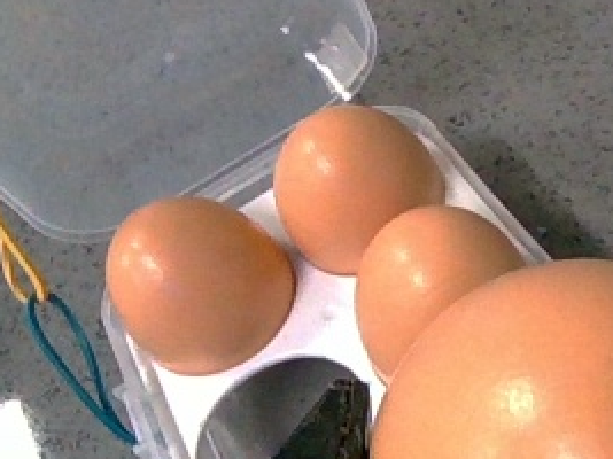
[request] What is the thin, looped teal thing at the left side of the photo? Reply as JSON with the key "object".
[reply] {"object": "elastic band or cord"}
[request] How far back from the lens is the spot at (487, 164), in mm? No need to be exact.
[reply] 285 mm
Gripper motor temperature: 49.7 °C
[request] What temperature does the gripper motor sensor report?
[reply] 49.7 °C
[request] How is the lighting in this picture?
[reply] The scene is well lit, with bright shiny highlights on several surfaces.
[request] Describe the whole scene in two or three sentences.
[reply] Several brown eggs are seen close up, with some sitting in a white tray that has a clear, open lid and at least one empty round slot. The tray rests on a speckled grey surface, and thin loops of yellow and teal cord lie at the left. A large egg fills the lower right corner, close to the camera, with a dark object beside it at the bottom edge.
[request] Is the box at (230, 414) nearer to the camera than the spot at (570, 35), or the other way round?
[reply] The box at (230, 414)
